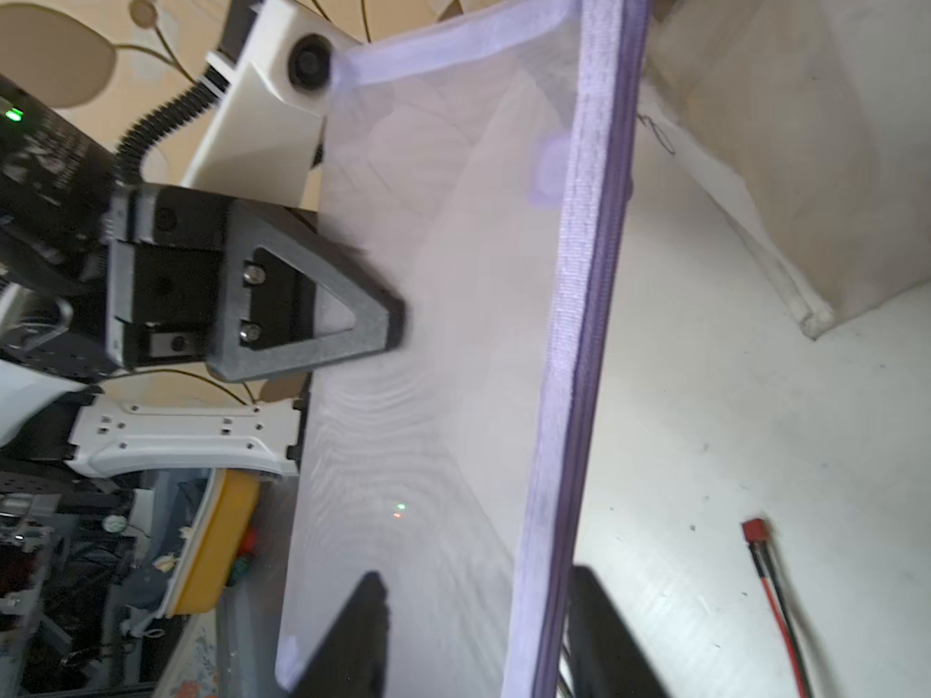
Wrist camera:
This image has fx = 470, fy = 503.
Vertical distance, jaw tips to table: 27.9 cm
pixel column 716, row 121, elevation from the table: 18.5 cm
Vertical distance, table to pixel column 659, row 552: 0.0 cm
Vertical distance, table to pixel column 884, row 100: 11.0 cm
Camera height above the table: 35.3 cm
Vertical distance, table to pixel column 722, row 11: 21.7 cm
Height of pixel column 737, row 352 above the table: 0.0 cm
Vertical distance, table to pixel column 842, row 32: 16.1 cm
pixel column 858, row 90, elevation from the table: 12.8 cm
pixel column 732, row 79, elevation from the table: 19.2 cm
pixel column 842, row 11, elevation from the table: 16.9 cm
